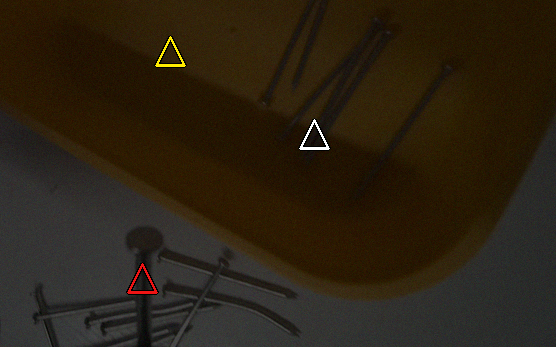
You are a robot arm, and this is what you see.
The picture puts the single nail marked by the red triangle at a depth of 3.6 inches.
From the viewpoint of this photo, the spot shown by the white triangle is 9.3 inches away.
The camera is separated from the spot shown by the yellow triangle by 9.5 inches.
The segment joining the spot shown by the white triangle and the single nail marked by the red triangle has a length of 6.2 inches.
